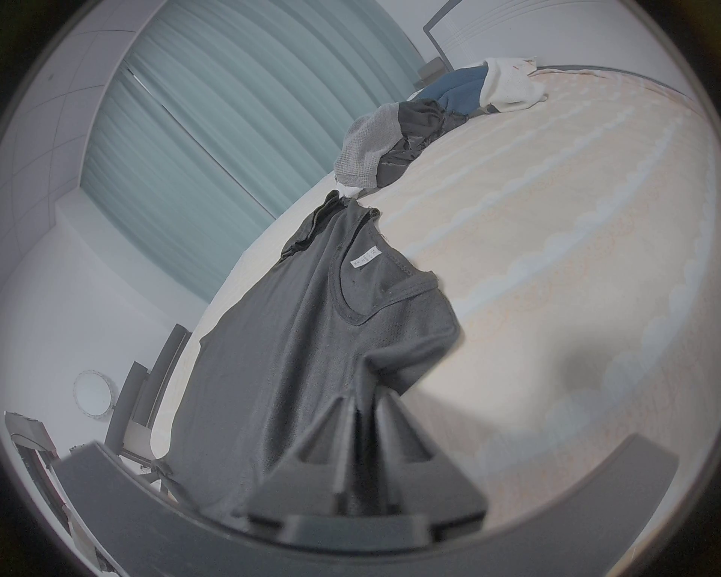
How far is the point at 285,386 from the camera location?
0.448 ft

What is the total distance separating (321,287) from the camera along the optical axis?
0.202 meters

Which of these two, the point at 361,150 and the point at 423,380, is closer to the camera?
the point at 423,380

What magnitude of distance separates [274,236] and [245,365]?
2.155 feet

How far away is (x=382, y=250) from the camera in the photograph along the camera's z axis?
0.185 meters

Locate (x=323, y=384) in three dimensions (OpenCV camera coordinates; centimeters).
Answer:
(-2.5, 6.5, 12.5)

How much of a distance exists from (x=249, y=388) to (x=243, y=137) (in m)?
1.747

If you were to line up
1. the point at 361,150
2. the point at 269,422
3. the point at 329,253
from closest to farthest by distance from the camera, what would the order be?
the point at 269,422 → the point at 329,253 → the point at 361,150

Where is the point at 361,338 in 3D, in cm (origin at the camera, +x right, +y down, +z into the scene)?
(0.1, 3.2, 12.7)

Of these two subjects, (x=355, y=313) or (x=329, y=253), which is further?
(x=329, y=253)

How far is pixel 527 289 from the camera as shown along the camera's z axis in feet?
0.278

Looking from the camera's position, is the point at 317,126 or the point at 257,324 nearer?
the point at 257,324

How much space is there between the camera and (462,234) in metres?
0.139

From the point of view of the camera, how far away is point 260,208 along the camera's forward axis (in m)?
1.510

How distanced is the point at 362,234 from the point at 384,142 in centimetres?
21.0

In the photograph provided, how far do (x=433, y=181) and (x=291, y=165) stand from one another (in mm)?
1499

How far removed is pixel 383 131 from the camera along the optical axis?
0.289m

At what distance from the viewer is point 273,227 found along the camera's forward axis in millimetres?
1017

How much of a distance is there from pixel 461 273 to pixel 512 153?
0.589ft

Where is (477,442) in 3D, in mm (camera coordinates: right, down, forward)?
(49, 63, 61)

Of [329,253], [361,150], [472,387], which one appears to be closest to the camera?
[472,387]

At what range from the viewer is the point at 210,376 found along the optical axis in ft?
0.892

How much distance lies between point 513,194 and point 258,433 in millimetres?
289
